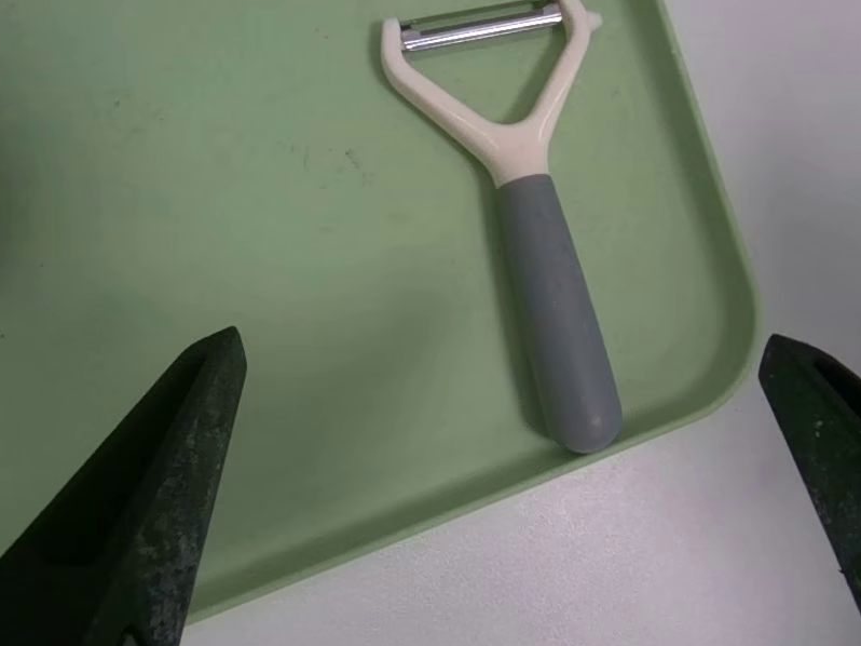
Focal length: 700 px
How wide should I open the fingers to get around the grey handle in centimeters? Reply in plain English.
2.2cm or so.
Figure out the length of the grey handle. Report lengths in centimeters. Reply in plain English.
Best guess, 8.5cm.
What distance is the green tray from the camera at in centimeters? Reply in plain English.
The green tray sits about 21.1cm away.
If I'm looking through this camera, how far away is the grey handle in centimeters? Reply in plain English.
Its depth is about 20.9cm.
